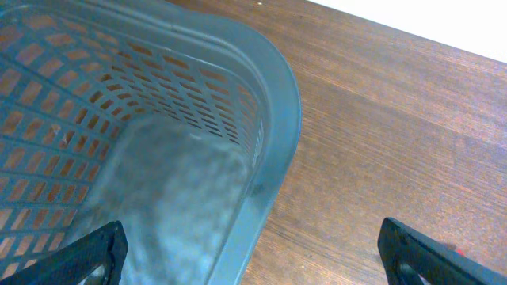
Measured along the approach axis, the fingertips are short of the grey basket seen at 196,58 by 4.6 inches.
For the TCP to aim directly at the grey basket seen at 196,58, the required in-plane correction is 1.6 inches to the left and 1.8 inches up.
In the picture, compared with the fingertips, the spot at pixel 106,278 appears lower.
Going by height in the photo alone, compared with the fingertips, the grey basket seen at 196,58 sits higher.
